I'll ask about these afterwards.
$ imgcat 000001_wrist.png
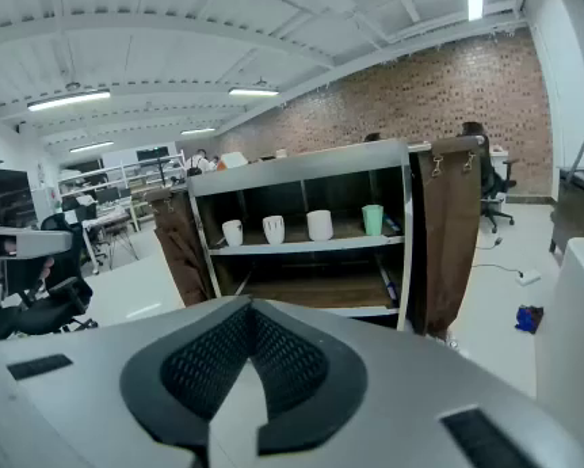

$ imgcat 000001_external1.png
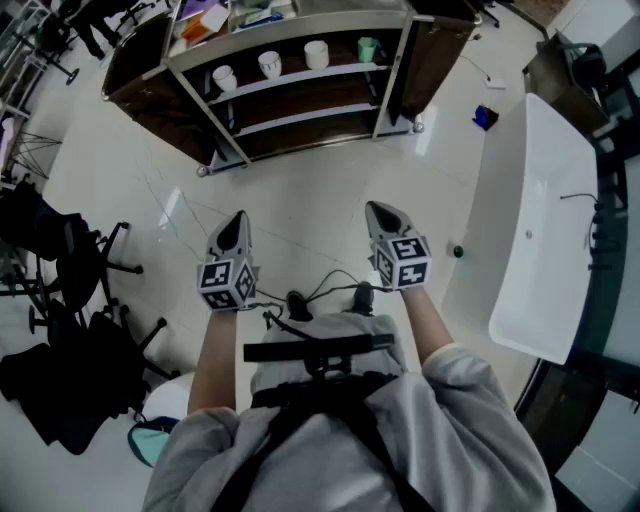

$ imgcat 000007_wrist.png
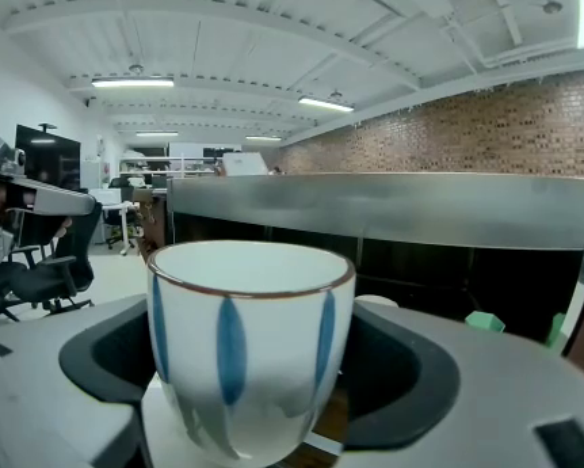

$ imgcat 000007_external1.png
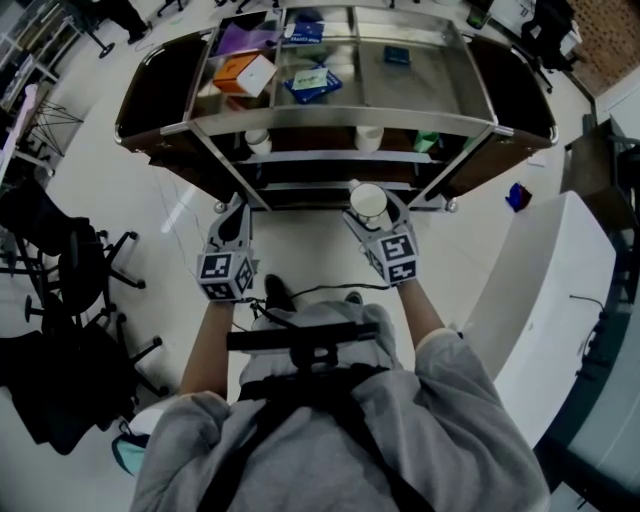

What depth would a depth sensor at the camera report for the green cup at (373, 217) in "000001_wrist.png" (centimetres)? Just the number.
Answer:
68.7
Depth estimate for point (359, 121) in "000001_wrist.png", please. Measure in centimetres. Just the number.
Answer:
354.8
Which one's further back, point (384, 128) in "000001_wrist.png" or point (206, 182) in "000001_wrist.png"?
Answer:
point (384, 128) in "000001_wrist.png"
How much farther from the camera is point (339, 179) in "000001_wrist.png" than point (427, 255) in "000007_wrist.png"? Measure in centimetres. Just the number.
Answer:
42.2
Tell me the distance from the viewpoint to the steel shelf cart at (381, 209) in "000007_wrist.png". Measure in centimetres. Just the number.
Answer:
23.4
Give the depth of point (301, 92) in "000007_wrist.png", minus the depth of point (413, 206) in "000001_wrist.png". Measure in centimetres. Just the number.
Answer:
283.2
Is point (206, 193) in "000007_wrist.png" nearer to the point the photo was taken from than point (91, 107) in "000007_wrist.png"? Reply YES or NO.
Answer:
YES.
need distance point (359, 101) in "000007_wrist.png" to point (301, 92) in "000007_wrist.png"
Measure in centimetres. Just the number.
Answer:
129.0
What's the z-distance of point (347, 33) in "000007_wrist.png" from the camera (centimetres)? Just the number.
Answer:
177.9
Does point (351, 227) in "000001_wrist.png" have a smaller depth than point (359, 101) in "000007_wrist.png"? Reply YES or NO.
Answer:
YES.
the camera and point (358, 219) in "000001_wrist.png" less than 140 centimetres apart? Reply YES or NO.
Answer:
YES.
